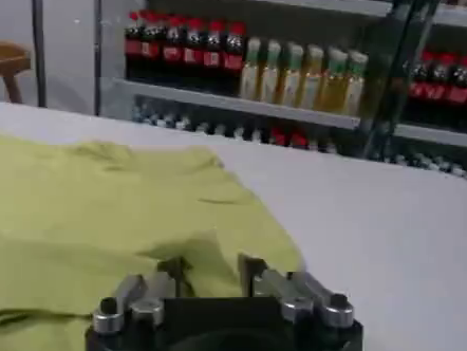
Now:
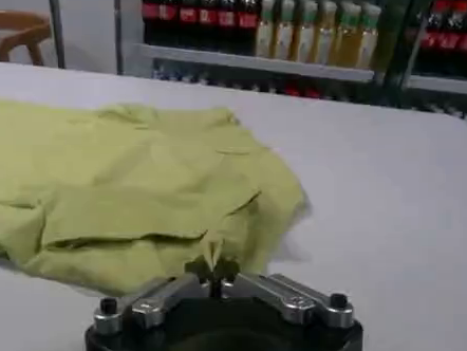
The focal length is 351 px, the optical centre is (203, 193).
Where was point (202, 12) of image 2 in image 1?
[186, 51]
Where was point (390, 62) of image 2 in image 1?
[377, 110]
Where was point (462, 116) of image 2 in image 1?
[450, 168]
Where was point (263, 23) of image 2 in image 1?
[248, 65]
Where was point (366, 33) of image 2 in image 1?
[352, 80]
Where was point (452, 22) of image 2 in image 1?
[438, 74]
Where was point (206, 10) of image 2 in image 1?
[191, 49]
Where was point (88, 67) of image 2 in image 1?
[69, 100]
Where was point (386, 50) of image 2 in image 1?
[373, 97]
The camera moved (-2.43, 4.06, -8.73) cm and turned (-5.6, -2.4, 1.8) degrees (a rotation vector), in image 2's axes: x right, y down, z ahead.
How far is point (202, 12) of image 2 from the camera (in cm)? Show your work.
Match in image 1: (186, 51)
Lens distortion: small
Corrected for the turn = (186, 51) rotated by (5.6, 2.4, -1.8) degrees = (195, 10)
Shift in x = 195 - 202 = -7 px, too small to triangulate
Depth by eye ~ 126.2 cm
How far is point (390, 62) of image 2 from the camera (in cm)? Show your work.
Match in image 1: (377, 110)
Lens distortion: small
Corrected for the turn = (377, 110) rotated by (5.6, 2.4, -1.8) degrees = (398, 64)
Shift in x = 398 - 390 = 8 px, too small to triangulate
Depth by eye ~ 114.2 cm
